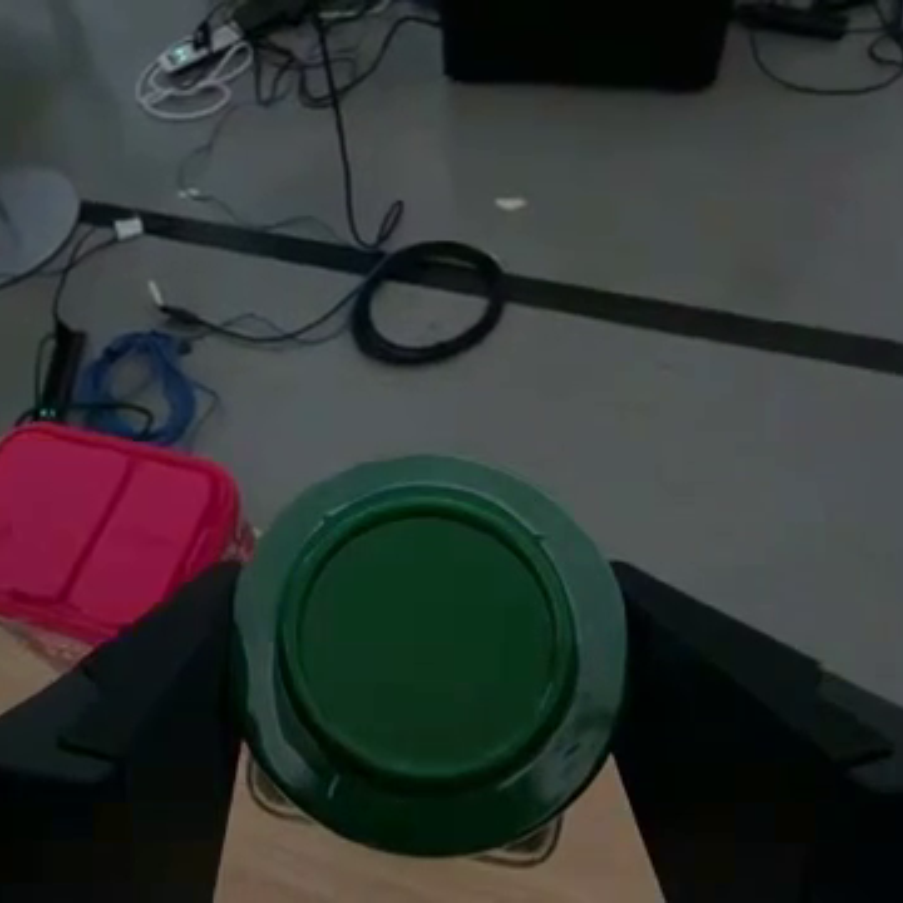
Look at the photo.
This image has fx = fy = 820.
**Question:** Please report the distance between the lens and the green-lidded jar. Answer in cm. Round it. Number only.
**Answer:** 8

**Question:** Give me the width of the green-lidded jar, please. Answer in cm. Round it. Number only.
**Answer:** 4

